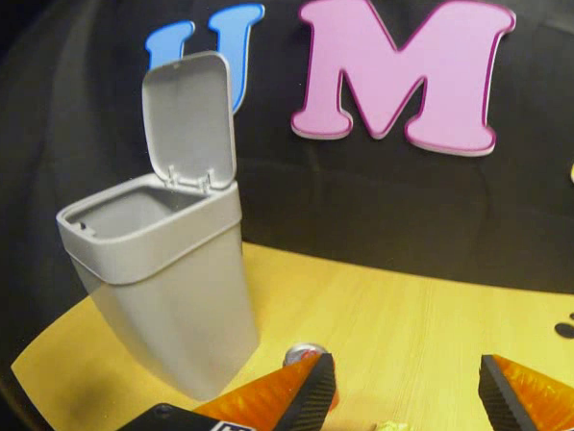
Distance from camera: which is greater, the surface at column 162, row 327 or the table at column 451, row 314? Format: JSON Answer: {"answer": "table at column 451, row 314"}
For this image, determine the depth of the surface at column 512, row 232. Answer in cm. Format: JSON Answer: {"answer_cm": 44.5}
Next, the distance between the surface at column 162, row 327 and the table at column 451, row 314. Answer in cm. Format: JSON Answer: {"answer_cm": 47.9}
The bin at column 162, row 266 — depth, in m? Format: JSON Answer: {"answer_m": 0.288}
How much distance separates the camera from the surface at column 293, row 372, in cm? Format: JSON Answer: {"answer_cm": 12.6}
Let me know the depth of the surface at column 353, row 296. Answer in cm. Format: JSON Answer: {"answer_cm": 56.4}
